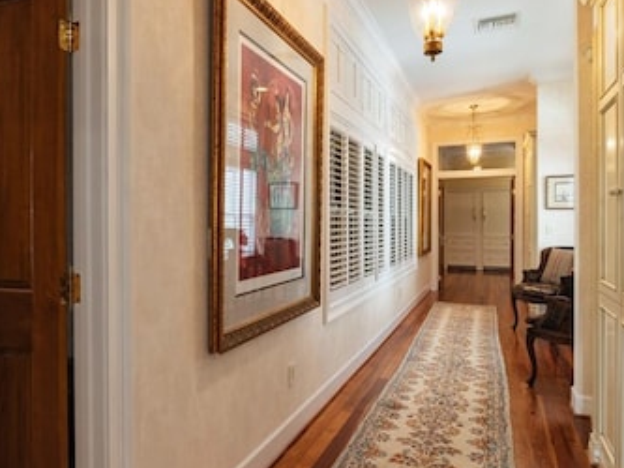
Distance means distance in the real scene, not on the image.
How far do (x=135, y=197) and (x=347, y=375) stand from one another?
286 cm

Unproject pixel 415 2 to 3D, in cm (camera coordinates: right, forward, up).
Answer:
(51, 257, 118)

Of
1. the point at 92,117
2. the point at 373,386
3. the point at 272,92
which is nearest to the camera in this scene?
the point at 92,117

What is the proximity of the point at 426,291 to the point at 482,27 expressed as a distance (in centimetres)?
497

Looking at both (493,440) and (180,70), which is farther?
(493,440)

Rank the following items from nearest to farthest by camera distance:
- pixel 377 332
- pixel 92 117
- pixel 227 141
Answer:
pixel 92 117, pixel 227 141, pixel 377 332

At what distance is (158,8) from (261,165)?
0.90m

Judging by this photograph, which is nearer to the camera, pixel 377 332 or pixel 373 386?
pixel 373 386

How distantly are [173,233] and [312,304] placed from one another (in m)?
1.37

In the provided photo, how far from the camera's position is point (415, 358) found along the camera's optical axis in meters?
4.75

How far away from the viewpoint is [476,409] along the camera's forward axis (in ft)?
11.5

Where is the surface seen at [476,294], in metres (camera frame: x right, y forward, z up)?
(2.75, 8.85, -1.03)

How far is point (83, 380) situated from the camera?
1.44 m

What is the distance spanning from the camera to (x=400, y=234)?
20.1 ft

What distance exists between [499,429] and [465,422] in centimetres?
19

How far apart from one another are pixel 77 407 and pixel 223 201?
0.95 metres

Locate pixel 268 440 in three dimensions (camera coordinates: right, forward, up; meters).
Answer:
(-0.24, 2.57, -1.07)

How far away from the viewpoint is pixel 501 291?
9.33 metres

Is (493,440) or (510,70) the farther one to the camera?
(510,70)

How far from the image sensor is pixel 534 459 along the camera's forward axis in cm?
282

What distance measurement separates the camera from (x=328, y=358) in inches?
139

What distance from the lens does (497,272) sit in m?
12.8

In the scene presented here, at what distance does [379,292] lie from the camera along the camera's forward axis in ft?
16.6
